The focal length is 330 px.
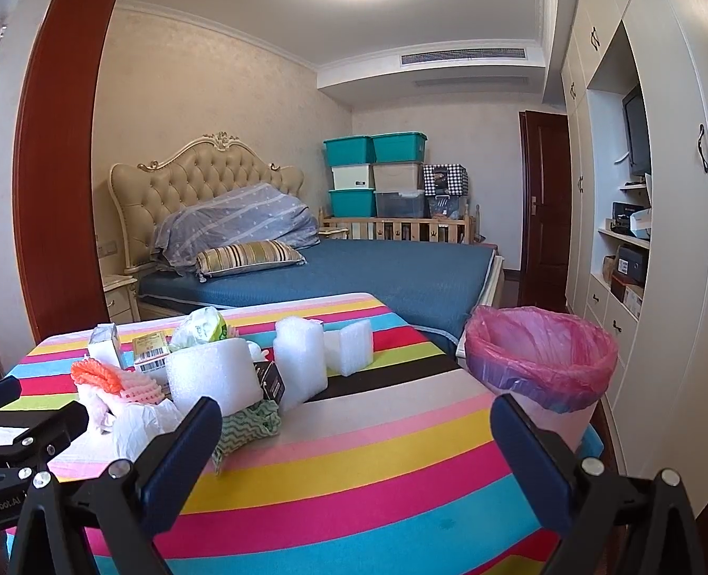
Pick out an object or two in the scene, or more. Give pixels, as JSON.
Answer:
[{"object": "pink-lined bin", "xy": [543, 362]}]

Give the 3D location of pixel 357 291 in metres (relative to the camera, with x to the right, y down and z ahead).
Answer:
(0.014, 0.013, 1.194)

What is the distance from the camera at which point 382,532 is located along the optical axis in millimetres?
176

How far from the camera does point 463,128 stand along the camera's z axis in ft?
11.927

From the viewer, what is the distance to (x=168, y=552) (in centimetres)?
14.2

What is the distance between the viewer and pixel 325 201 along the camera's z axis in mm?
3806

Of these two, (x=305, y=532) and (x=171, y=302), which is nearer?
(x=305, y=532)

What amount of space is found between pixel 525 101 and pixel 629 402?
376.0 centimetres

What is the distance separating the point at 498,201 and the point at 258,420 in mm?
4086

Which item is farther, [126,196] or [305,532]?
[126,196]

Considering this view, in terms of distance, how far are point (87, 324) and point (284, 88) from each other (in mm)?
3219

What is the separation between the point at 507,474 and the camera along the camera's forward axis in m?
0.216

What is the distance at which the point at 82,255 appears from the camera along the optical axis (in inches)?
27.00

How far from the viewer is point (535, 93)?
3035mm

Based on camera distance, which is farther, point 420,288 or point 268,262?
point 268,262

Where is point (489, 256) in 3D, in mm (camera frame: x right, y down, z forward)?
(873, -206, 1971)

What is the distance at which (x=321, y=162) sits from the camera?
3.700 metres

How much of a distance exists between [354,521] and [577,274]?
8.561 feet
